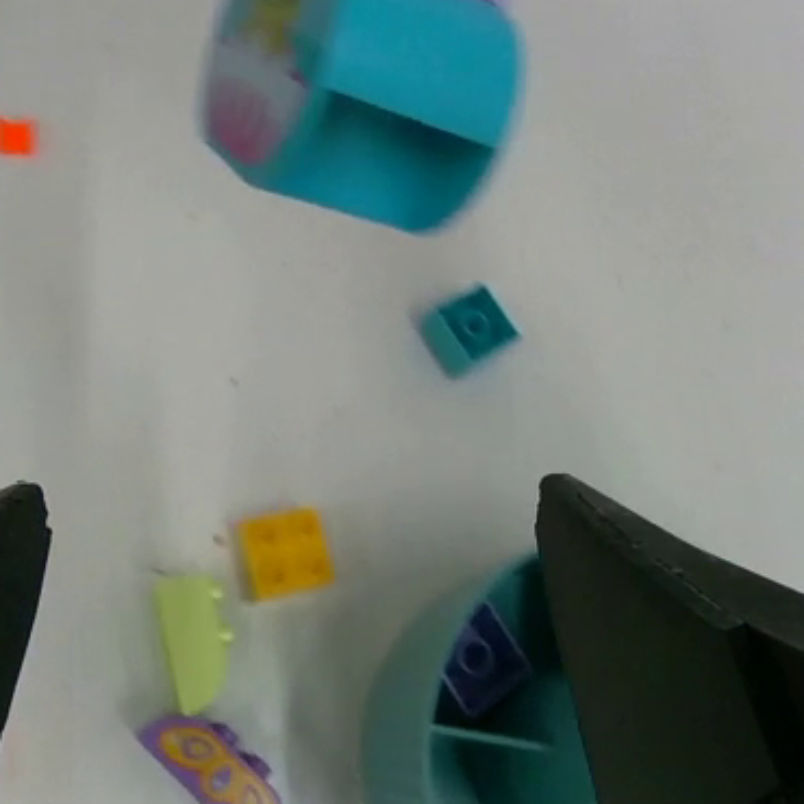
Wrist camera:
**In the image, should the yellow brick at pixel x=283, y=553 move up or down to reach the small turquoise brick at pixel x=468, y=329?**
up

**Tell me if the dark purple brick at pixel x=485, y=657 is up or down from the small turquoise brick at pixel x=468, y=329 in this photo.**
down

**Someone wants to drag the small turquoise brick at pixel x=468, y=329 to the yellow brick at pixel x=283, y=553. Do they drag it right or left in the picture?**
left

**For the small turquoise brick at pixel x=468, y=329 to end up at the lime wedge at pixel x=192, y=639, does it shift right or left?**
left

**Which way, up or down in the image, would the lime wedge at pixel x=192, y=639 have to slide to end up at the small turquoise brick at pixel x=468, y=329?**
up

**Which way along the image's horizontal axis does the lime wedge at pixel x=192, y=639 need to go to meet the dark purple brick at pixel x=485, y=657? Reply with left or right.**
right

